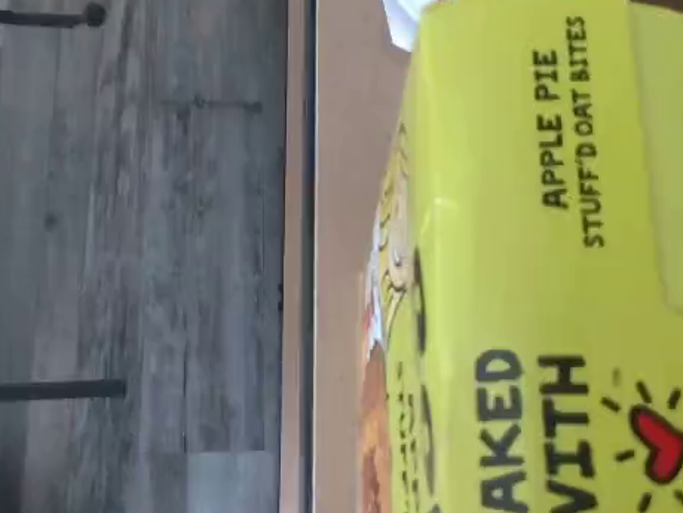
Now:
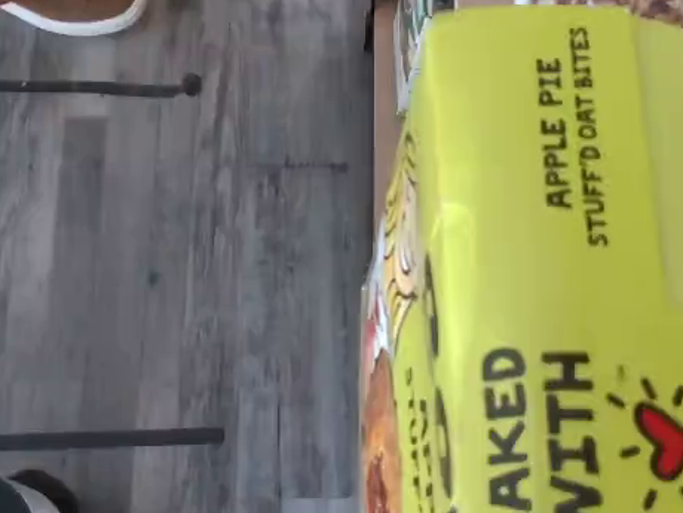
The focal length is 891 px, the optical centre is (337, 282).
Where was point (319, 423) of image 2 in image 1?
[228, 373]
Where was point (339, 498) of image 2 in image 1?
[247, 452]
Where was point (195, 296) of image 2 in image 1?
[96, 241]
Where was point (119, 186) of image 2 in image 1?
[14, 123]
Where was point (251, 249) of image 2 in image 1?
[158, 191]
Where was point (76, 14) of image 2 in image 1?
out of view
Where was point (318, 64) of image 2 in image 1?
out of view
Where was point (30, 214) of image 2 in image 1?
out of view
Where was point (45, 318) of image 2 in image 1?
out of view
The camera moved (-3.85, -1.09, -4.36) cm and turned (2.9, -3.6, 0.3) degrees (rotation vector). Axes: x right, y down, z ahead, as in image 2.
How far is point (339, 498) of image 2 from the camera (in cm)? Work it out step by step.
Same point in image 1: (247, 452)
Lens distortion: small
With the camera's turn undone = (247, 452) rotated by (-2.9, 3.6, -0.3) degrees = (304, 499)
Disparity in x = 304 - 339 = -35 px
Pixels from centre = 304 - 337 = -33 px
Depth = (focal length · move right - pixels from centre · move ahead) / disparity = (891 · (-3.85) - (-33) · (-4.36)) / (-35) = (-3430.35 - 143.88) / (-35) = -3574.23 / (-35) = 102.1 cm
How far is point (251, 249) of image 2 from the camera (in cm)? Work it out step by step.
Same point in image 1: (158, 191)
Lens distortion: small
With the camera's turn undone = (158, 191) rotated by (-2.9, 3.6, -0.3) degrees = (216, 238)
Disparity in x = 216 - 251 = -35 px
Pixels from centre = 216 - 337 = -121 px
Depth = (focal length · move right - pixels from centre · move ahead) / disparity = (891 · (-3.85) - (-121) · (-4.36)) / (-35) = (-3430.35 - 527.56) / (-35) = -3957.91 / (-35) = 113.1 cm
